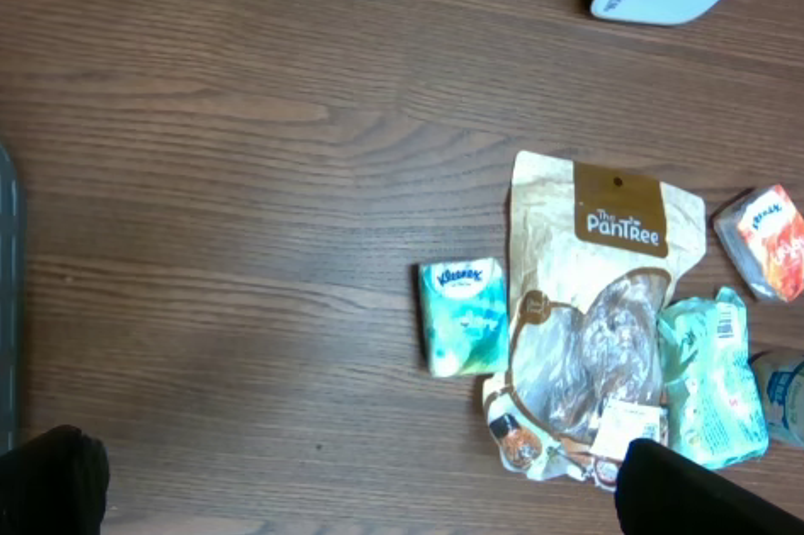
Q1. How long would the teal packet @ (714, 401) be if I held it up to a ruler, in inches?
A1. 4.7 inches

Q2. Where along the depth axis is the teal packet @ (714, 401), counting from the camera, in inches?
A2. 15.4 inches

